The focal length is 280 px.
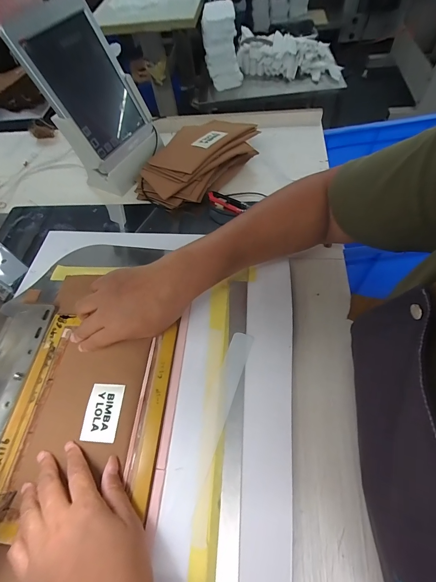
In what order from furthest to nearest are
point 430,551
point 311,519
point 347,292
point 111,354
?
point 347,292
point 111,354
point 311,519
point 430,551

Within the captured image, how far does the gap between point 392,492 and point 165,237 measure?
38.1 cm

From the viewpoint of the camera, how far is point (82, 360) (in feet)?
1.12

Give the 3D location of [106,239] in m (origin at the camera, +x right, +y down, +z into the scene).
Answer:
(-0.175, -0.081, 0.447)

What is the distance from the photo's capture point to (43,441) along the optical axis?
30.6cm

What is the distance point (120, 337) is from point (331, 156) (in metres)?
0.65

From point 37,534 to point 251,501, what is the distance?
7.03 inches

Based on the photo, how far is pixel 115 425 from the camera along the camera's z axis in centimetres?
30.4

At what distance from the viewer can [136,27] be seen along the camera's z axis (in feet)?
4.45

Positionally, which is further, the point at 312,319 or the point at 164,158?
the point at 164,158

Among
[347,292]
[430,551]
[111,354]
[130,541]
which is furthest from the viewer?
[347,292]

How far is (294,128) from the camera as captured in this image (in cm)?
58.2

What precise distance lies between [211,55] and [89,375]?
1570mm

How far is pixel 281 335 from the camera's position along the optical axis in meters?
0.35

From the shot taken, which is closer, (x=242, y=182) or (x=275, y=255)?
(x=275, y=255)

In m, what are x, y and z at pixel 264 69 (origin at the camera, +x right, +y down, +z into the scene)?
(0.235, -1.107, 1.419)

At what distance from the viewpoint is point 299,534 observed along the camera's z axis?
25.5cm

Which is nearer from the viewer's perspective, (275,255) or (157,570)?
(157,570)

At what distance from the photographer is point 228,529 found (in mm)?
252

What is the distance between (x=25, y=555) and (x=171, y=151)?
21.55 inches

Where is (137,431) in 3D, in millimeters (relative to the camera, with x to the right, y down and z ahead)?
(-85, 147, 299)

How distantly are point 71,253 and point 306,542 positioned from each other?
463 millimetres

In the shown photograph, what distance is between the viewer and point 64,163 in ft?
1.99
